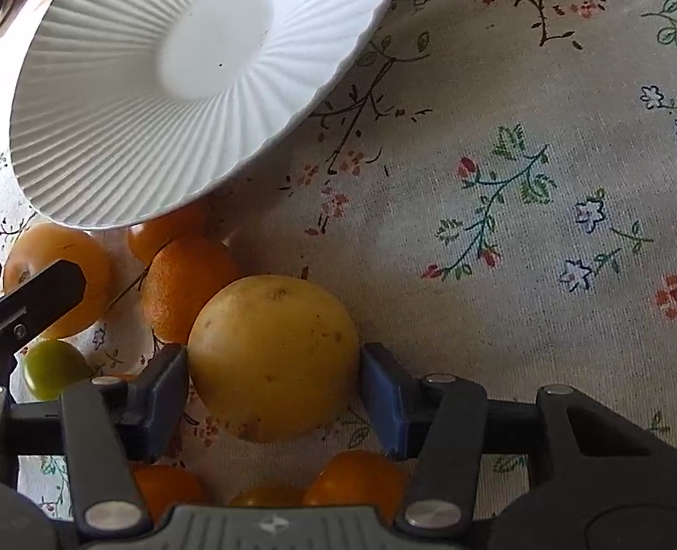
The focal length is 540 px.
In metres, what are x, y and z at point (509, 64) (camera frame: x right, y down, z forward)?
(0.057, -0.067, 0.162)

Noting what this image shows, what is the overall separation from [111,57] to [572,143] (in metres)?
0.215

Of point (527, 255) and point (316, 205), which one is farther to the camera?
point (316, 205)

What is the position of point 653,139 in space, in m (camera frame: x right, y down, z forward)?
(0.095, -0.037, 0.138)

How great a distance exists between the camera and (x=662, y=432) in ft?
0.396

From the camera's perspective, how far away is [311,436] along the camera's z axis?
0.547ft

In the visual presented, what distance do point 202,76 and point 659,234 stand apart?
0.624 ft

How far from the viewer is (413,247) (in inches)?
6.53

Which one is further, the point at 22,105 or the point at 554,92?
the point at 22,105

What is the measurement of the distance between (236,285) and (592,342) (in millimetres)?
100

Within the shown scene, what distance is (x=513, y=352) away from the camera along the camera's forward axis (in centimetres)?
14.4

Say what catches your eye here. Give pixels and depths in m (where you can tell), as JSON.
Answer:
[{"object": "large orange fruit", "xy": [92, 264]}, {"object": "white ribbed plate", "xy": [204, 42], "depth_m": 0.228}, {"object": "cloth", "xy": [605, 100], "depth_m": 0.146}, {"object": "green fruit", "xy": [55, 367], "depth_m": 0.198}, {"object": "big yellow fruit", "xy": [274, 356], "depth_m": 0.141}]

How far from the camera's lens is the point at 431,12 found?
0.583 feet

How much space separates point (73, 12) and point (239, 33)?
105 millimetres

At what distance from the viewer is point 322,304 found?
0.491 feet

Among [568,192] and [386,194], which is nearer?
[568,192]

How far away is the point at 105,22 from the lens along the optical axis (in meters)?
0.240

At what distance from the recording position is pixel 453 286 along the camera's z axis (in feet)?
0.515
